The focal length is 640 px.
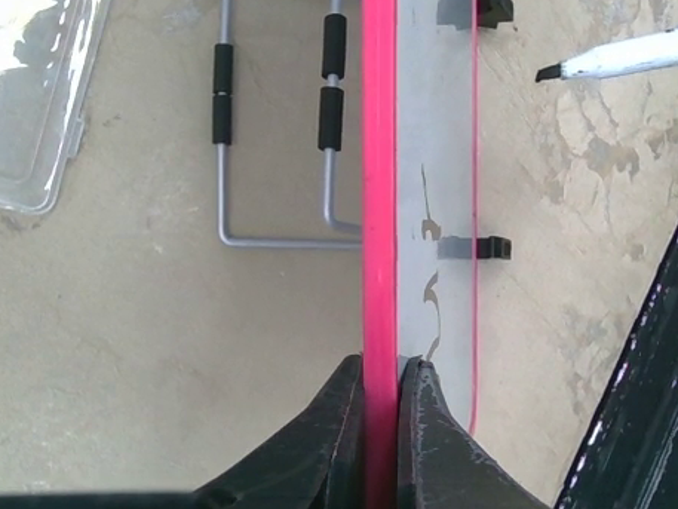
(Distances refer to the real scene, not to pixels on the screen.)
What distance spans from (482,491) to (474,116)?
1.109ft

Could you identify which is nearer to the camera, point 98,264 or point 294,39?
point 98,264

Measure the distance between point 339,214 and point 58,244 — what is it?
0.15m

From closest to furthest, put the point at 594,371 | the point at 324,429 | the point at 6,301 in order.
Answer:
1. the point at 324,429
2. the point at 6,301
3. the point at 594,371

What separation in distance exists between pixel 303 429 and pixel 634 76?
17.02 inches

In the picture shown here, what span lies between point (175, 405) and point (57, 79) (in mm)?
179

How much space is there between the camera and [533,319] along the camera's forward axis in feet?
1.36

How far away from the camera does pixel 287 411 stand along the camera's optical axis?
0.37 meters

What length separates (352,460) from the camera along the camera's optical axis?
94mm

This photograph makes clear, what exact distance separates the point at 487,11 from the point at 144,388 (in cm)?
28.9

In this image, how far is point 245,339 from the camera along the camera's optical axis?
365mm

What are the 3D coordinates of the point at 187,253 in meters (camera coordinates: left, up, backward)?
(0.080, 0.001, -0.358)

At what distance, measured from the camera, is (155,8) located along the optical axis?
14.06 inches

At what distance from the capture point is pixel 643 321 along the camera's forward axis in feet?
1.43

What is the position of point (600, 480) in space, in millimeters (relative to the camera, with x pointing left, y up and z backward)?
(-182, -158, -421)

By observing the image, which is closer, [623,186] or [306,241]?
[306,241]

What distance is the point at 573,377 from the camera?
0.42 metres

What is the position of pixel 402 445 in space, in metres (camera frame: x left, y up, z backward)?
(-0.010, -0.029, -0.096)

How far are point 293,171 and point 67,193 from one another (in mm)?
116

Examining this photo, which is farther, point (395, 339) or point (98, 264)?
point (98, 264)

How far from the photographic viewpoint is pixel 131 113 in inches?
13.89

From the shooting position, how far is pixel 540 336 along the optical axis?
415mm

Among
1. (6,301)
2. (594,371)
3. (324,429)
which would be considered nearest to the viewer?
(324,429)
